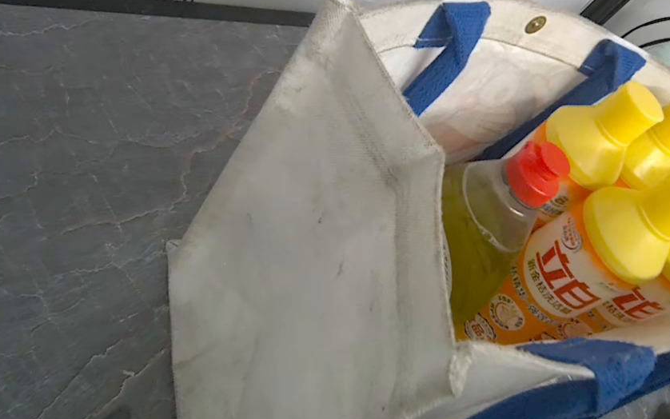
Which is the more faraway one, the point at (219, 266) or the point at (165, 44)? the point at (165, 44)
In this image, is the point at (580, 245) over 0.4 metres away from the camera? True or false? false
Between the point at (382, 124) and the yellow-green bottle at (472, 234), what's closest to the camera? the point at (382, 124)
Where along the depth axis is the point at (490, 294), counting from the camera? 0.349 metres
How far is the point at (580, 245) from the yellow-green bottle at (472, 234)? 0.061 metres
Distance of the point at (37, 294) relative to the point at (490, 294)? 0.271 metres
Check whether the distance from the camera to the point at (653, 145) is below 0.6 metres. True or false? true
